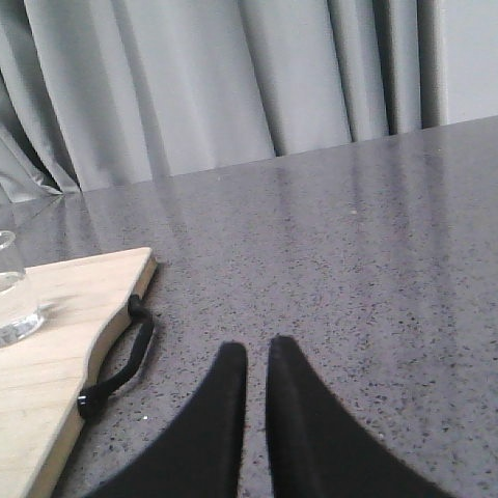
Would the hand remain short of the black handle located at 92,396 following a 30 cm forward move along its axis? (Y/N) N
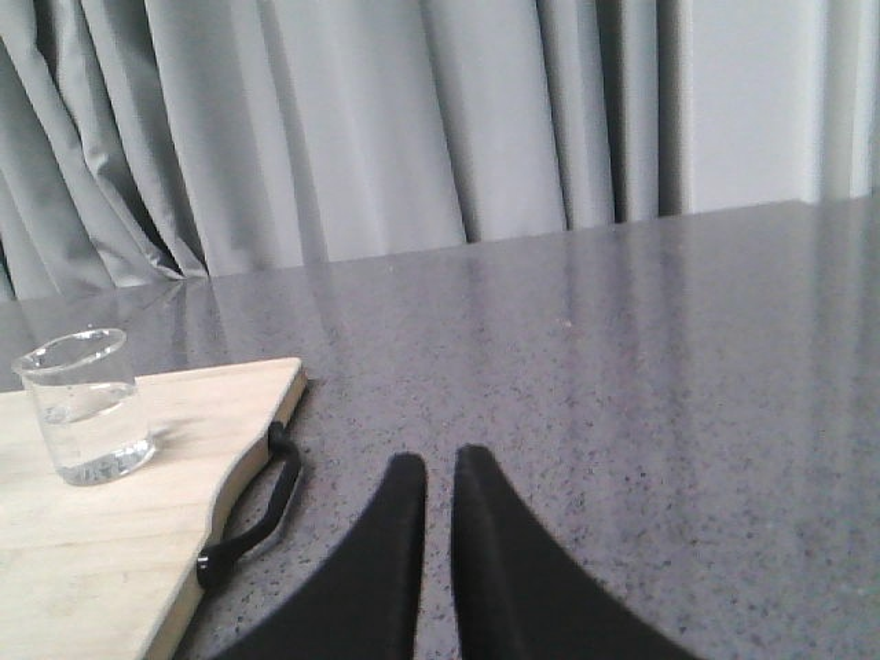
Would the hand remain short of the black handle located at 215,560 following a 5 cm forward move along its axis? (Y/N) Y
